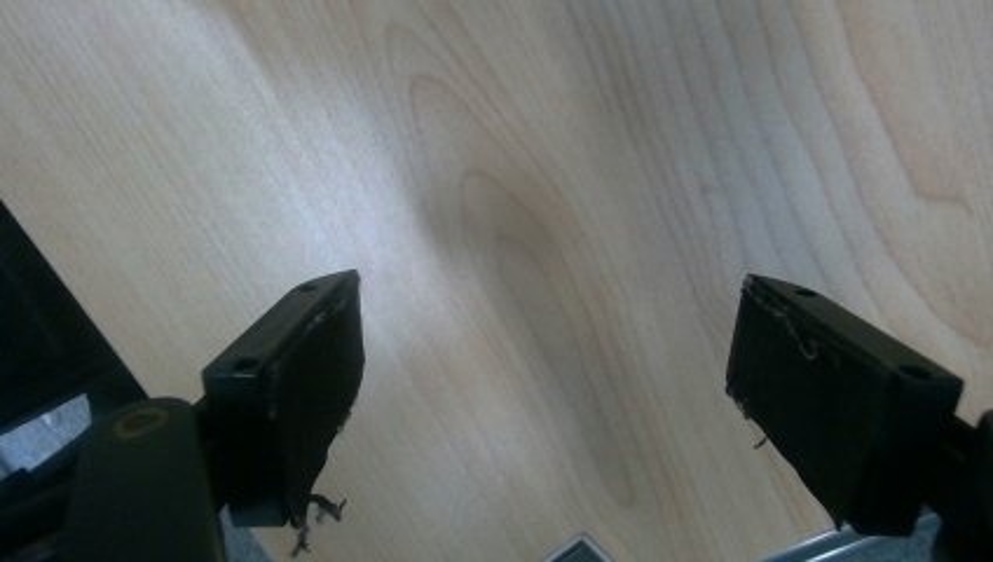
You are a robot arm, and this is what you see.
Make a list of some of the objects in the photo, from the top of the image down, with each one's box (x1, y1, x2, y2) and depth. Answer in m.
black plastic object: [0, 204, 145, 433], 0.261 m
black plastic object: [204, 272, 363, 527], 0.084 m
black plastic object: [726, 276, 963, 534], 0.084 m
black plastic object: [61, 398, 225, 562], 0.066 m

